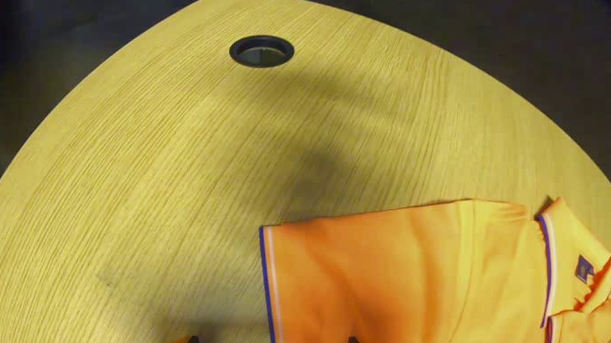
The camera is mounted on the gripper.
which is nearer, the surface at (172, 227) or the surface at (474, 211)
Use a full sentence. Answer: Out of the surface at (172, 227) and the surface at (474, 211), closest to the camera is the surface at (172, 227).
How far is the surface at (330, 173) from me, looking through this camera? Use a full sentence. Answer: Seen from the camera, the surface at (330, 173) lies at a depth of 18 centimeters.
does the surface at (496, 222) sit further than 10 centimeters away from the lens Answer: yes
